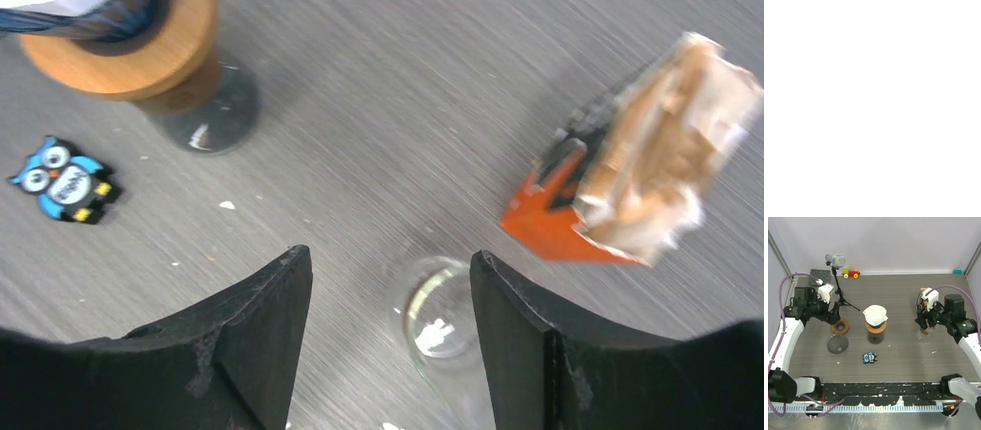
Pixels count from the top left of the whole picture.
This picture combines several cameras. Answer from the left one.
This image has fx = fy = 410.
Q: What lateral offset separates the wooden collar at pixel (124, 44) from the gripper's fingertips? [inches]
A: 5.5 inches to the left
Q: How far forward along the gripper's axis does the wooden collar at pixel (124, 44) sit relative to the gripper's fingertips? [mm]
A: about 120 millimetres
